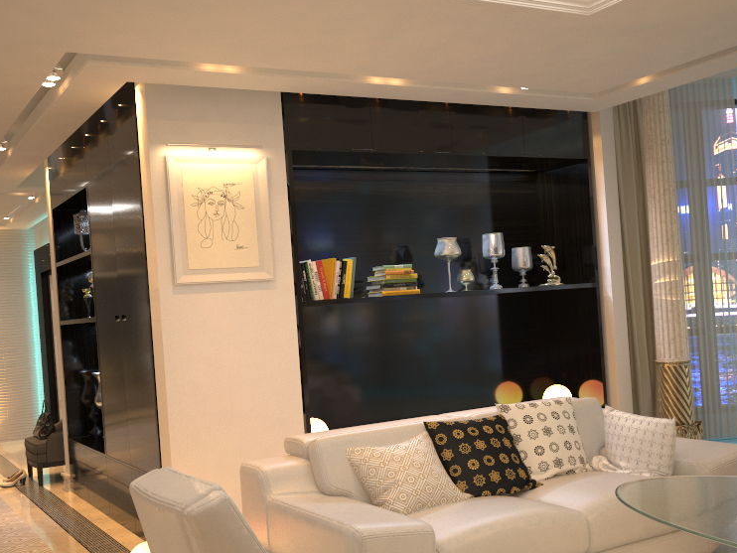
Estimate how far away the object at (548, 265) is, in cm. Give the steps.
Endpoints: (545, 244), (553, 285)
Real size ≈ 30.1 cm
Apparent size = sqrt((553 - 545)^2 + (285 - 244)^2) = 42 px
Focal length ≈ 880 px
Distance = focal length * real size / apparent size = 880 * 30.1 / 42 = 630.7 cm
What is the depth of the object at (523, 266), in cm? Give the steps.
Endpoints: (520, 246), (523, 287)
Real size ≈ 30.8 cm
Apparent size = sqrt((523 - 520)^2 + (287 - 246)^2) = 41 px
Distance = focal length * real size / apparent size = 880 * 30.8 / 41 = 661.1 cm
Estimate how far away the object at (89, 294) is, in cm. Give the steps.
Endpoints: (88, 272), (89, 317)
Real size ≈ 35.2 cm
Apparent size = sqrt((89 - 88)^2 + (317 - 272)^2) = 45 px
Distance = focal length * real size / apparent size = 880 * 35.2 / 45 = 688.4 cm
